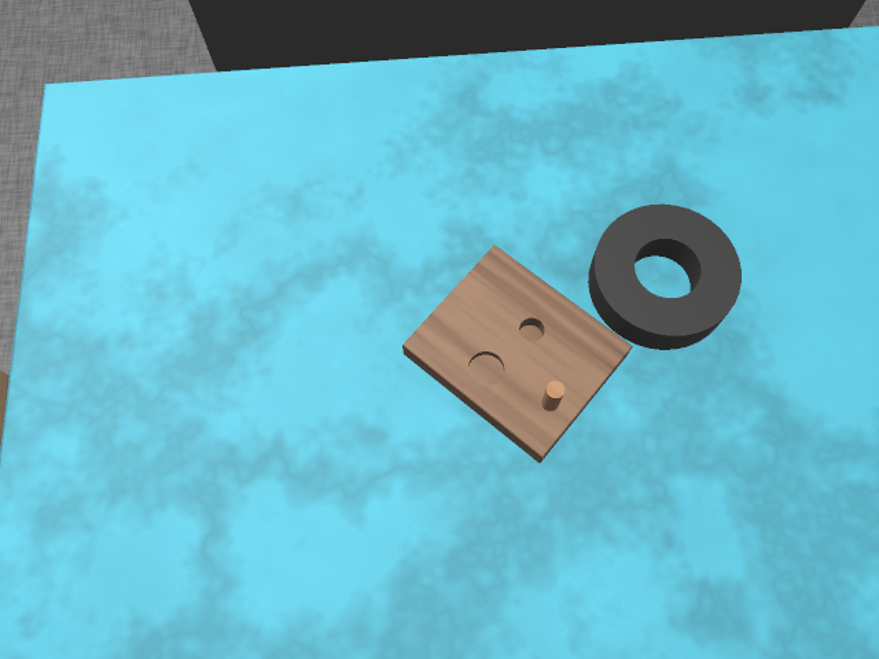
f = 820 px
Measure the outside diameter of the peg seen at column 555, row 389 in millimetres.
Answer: 8
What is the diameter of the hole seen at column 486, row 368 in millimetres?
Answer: 17
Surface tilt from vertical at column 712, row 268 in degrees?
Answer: 90
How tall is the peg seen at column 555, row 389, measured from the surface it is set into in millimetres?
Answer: 21
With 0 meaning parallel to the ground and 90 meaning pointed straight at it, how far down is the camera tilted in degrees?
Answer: 68
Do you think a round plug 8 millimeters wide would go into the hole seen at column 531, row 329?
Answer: yes
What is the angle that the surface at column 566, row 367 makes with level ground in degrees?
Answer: 0
